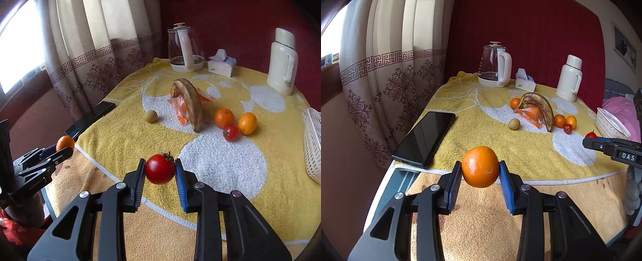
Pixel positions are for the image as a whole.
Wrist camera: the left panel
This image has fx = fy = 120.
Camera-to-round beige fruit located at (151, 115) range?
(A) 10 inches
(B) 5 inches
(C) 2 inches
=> A
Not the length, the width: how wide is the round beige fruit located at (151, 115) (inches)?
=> 1 inch
